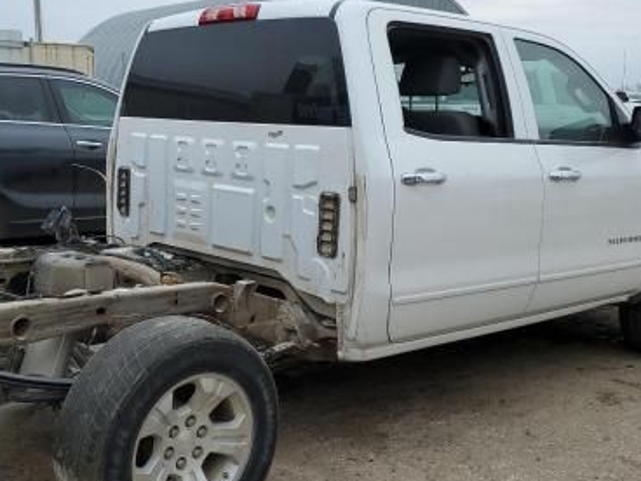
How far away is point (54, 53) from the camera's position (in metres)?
20.0

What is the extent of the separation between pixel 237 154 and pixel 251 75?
36 cm

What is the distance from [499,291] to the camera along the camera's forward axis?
14.8ft

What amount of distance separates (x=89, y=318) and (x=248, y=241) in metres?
1.03

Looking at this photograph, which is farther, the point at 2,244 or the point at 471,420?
the point at 2,244

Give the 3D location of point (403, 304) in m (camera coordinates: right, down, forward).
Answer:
(0.35, 0.27, 4.01)

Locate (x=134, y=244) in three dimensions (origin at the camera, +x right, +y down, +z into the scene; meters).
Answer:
(-0.98, 0.02, 4.84)

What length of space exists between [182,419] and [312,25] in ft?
5.91

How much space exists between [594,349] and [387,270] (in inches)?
109

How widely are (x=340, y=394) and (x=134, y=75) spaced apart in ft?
6.65

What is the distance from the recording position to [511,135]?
463 centimetres

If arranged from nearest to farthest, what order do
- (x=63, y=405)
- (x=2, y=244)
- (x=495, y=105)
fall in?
1. (x=63, y=405)
2. (x=495, y=105)
3. (x=2, y=244)

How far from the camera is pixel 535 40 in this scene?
495cm

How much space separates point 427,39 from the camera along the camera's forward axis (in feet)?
14.6

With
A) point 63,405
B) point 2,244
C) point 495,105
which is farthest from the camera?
point 2,244

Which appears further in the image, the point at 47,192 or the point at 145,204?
the point at 47,192

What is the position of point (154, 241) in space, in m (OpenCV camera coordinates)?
(-0.86, 0.00, 4.76)

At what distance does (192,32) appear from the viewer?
462 centimetres

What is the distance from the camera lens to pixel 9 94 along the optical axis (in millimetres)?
7445

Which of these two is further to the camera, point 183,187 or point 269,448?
point 183,187

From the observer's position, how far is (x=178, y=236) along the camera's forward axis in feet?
15.1

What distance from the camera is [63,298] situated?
336 cm

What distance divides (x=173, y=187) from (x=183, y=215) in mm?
169
